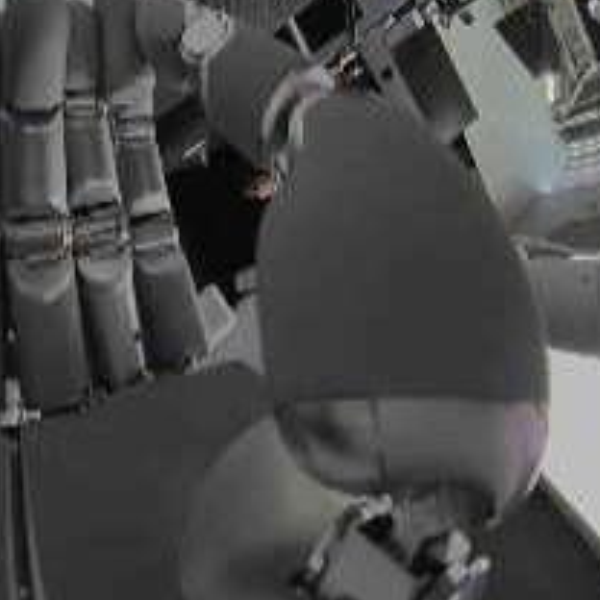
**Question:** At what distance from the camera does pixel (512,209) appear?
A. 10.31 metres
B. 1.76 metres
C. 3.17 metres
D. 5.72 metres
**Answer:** C

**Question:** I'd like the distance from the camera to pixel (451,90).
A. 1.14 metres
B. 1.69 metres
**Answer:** A

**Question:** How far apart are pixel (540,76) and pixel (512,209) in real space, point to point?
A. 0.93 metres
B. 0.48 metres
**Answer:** A

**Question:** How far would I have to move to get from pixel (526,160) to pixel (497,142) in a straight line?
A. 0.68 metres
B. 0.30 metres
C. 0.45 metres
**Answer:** B

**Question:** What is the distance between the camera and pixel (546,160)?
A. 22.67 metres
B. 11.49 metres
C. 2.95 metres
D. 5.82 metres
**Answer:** C

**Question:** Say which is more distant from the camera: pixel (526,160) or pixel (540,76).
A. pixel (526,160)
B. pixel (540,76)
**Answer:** A

